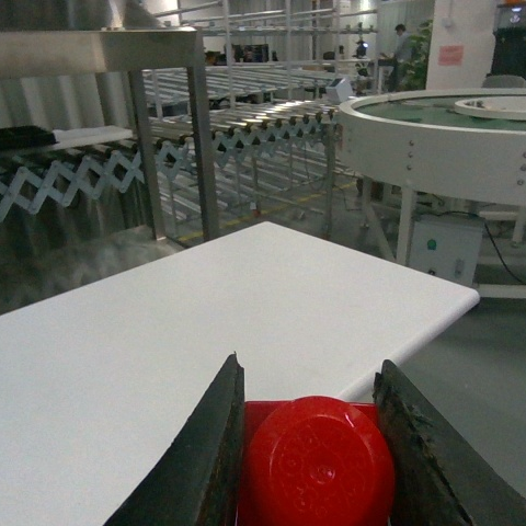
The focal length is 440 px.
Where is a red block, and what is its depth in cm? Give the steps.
Pixel: (316, 466)
Edges: (243, 461), (392, 461)
Size in pixels = 392 − 243 = 149 px
Actual size ≈ 2.6 cm
Depth = focal length × actual size ÷ size in pixels = 440 × 2.6 ÷ 149 = 7.7 cm
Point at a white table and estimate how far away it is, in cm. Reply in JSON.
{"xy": [186, 318], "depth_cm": 65.1}
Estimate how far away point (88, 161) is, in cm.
165.2
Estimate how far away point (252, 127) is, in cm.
214.0
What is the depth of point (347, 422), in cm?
7.7
